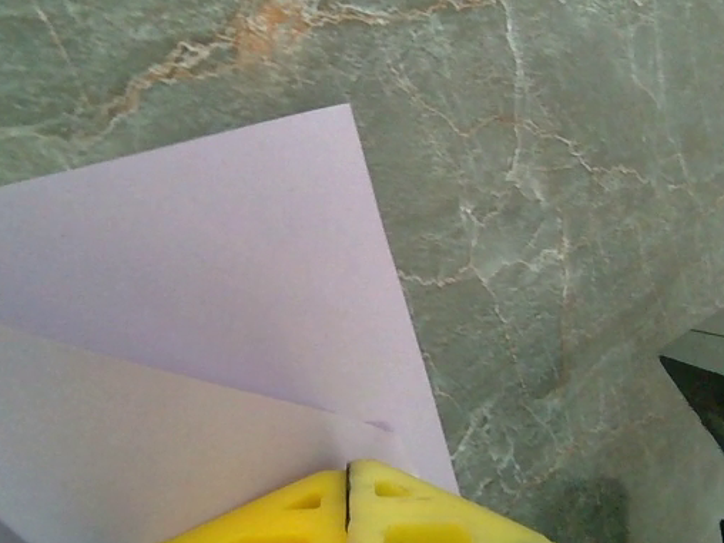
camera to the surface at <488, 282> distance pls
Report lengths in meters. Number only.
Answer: 0.120
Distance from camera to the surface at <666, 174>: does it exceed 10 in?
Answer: No.
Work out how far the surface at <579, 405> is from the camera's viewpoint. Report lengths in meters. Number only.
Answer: 0.139
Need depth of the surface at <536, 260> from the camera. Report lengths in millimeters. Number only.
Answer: 130
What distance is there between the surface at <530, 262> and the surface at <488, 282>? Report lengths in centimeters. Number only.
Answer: 1.6
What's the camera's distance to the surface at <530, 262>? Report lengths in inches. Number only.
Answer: 5.1
